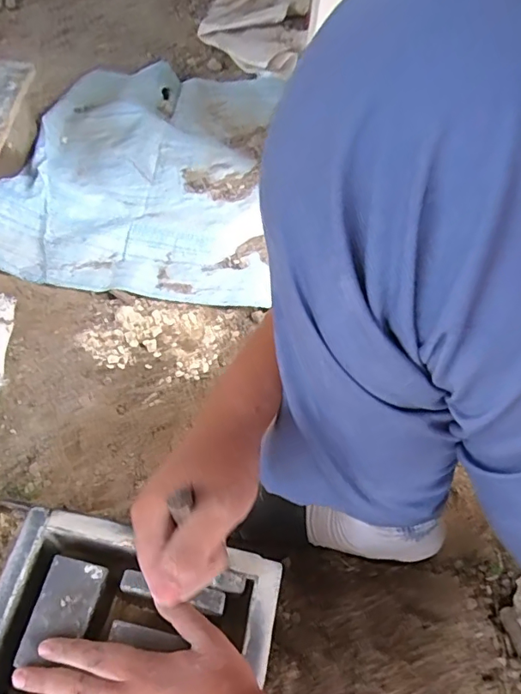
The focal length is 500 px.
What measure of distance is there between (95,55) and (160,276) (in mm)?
701

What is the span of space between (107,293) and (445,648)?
633mm

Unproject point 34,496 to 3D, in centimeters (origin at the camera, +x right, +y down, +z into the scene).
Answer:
(-26.8, 17.8, 55.7)

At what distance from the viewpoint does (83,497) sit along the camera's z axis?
570 millimetres

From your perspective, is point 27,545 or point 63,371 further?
point 63,371

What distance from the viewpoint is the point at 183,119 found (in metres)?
1.03

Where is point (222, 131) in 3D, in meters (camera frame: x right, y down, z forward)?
(-0.077, -0.399, 1.024)

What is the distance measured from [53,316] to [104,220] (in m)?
0.20

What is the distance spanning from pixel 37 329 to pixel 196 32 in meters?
0.91

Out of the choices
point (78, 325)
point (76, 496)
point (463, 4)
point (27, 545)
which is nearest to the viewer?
point (463, 4)

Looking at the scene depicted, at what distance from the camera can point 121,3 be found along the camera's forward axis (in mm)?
1309

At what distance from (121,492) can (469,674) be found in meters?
0.42

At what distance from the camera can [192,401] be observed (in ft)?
2.18

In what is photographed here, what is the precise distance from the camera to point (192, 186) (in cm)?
91.6

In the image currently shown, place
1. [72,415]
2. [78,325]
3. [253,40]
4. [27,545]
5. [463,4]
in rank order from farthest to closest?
[253,40] → [78,325] → [72,415] → [27,545] → [463,4]

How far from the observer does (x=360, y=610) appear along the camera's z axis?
20.35 inches

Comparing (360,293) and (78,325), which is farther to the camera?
(78,325)

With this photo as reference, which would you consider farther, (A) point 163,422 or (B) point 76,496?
(A) point 163,422

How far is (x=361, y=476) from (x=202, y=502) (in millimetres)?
137

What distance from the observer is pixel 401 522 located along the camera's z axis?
0.43 m

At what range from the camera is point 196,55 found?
3.943 ft

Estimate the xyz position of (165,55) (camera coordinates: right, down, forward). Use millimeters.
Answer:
(-213, -619, 1181)

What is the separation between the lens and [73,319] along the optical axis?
0.74 m
